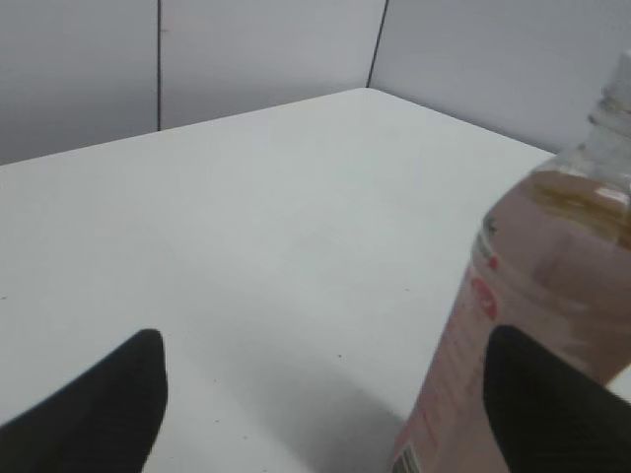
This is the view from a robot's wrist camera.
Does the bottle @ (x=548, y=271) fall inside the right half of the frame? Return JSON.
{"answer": "yes"}
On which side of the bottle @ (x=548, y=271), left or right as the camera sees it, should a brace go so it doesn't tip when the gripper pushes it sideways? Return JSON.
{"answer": "right"}
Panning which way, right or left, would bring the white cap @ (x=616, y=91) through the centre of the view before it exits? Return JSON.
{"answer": "right"}
